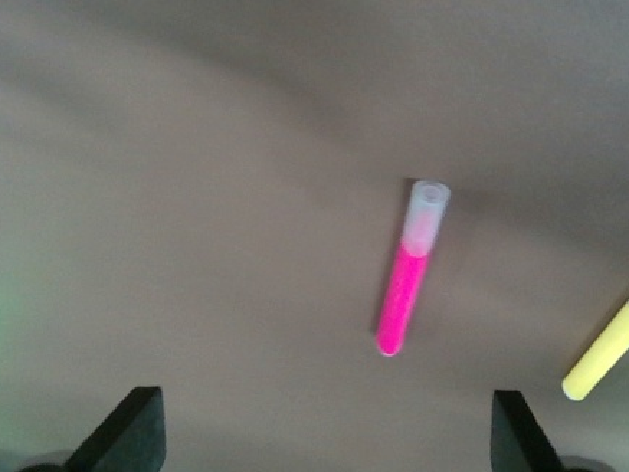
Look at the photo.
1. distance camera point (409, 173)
Approximately 23.5 centimeters.
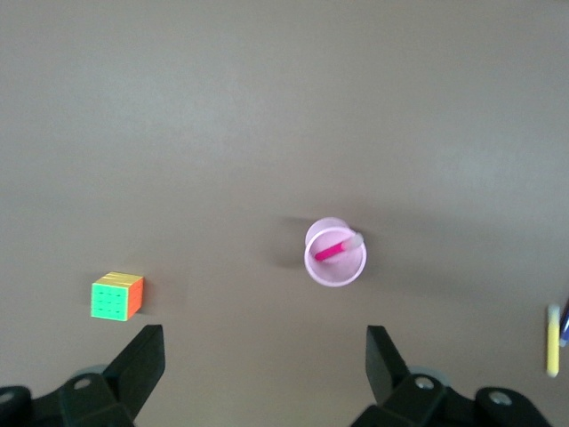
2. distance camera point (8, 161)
Approximately 59.1 centimeters.
